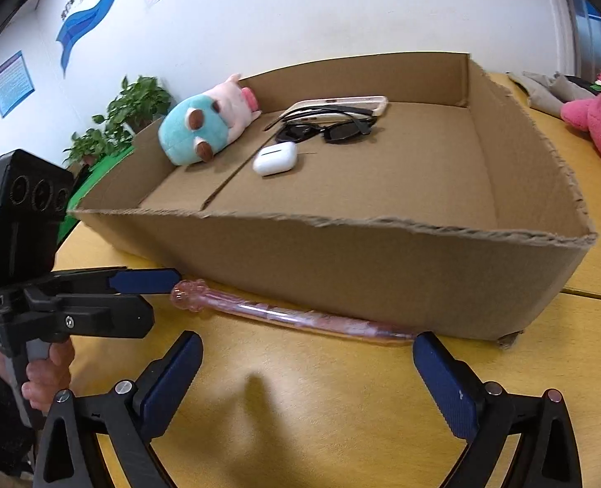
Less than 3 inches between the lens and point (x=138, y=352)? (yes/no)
No.
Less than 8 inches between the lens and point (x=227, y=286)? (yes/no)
Yes.
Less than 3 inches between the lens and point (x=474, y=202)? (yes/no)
No.
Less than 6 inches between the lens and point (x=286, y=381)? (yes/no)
Yes.
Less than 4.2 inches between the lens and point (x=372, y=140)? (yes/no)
No.
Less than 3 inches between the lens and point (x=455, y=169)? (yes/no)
No.
